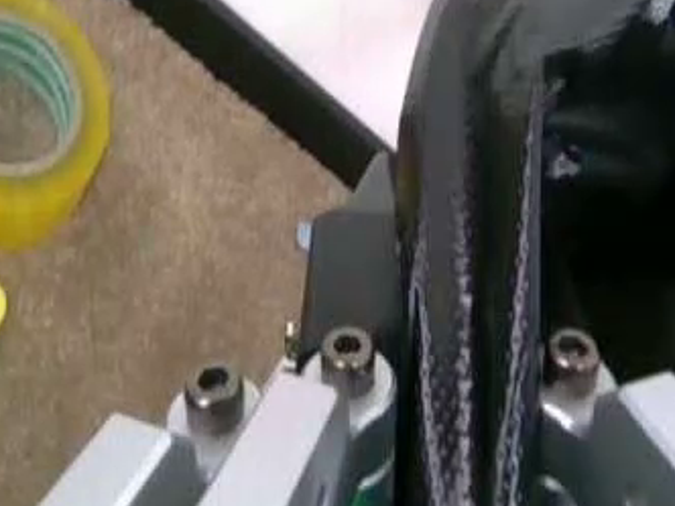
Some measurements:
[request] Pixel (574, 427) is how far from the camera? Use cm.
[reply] Approximately 8.5 centimeters
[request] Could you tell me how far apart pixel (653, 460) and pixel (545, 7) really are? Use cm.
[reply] Approximately 6.0 centimeters
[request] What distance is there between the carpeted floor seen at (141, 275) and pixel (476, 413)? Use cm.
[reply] Approximately 39.1 centimeters
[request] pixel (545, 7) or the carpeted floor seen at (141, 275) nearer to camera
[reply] Pixel (545, 7)
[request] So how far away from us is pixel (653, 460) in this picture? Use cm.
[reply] Approximately 7.1 centimeters
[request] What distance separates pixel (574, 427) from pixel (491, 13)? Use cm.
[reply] Approximately 5.3 centimeters
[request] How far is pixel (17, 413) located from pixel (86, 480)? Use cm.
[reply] Approximately 34.8 centimeters
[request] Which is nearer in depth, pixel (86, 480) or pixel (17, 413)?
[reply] Pixel (86, 480)
